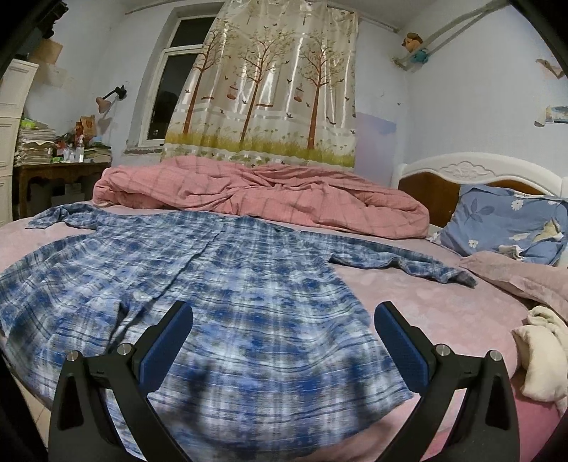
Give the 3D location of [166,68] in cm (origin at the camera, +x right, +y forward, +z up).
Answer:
(-110.0, 134.7, 160.3)

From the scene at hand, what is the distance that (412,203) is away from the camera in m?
0.959

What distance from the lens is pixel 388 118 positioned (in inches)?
58.70

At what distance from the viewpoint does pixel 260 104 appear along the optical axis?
4.309 ft

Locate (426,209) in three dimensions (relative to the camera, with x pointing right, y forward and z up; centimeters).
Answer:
(70.4, 91.4, 15.1)

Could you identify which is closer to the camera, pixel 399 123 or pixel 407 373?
pixel 407 373

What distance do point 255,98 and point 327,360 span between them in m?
1.672

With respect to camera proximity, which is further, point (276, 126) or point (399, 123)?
point (399, 123)

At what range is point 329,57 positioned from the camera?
1.293 metres

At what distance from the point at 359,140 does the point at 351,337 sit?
5.516ft

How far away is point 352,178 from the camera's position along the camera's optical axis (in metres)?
1.114

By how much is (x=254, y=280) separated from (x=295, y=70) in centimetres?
152.5

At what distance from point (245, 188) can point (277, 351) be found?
0.865 metres

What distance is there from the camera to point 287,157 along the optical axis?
140.7 centimetres

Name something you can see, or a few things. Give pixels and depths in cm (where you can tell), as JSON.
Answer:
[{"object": "rumpled pink quilt", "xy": [266, 198], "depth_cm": 89.3}, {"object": "blue floral pillow", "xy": [507, 227]}, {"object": "pink bed sheet", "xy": [426, 309], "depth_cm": 29.9}, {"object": "cream garment", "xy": [543, 359]}]

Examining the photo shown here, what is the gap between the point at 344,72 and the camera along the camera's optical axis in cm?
131.1

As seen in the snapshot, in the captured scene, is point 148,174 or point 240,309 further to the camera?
point 148,174

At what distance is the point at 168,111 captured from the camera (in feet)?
4.916
